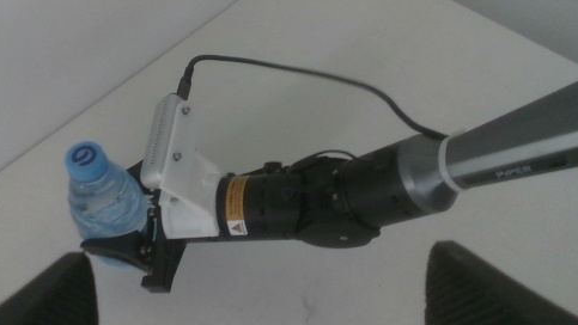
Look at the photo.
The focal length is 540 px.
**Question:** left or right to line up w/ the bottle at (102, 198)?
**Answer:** Left.

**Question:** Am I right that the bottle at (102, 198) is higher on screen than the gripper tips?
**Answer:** Yes.

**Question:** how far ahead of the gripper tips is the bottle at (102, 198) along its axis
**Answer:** Approx. 11.8 inches.

